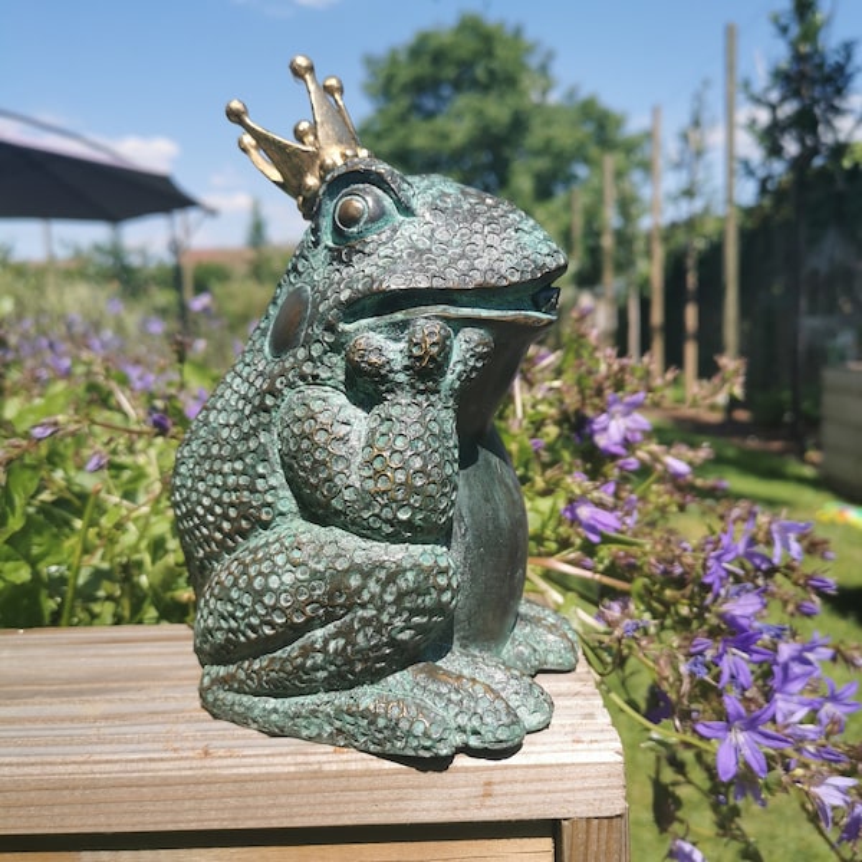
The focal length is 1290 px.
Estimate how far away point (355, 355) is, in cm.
37.5
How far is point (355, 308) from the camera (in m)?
0.382
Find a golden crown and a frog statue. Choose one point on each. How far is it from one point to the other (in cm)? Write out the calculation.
Golden crown: pixel (309, 142), depth ≈ 41.0 cm
Frog statue: pixel (374, 464), depth ≈ 37.2 cm
Gap in the image plane ≈ 10.4 cm
Depth gap = 41.0 - 37.2 = 3.8 cm
Total distance = √(gap in the image plane² + depth gap²) = √(10.4² + 3.8²) = 11.1 cm
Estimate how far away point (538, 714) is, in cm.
39.0
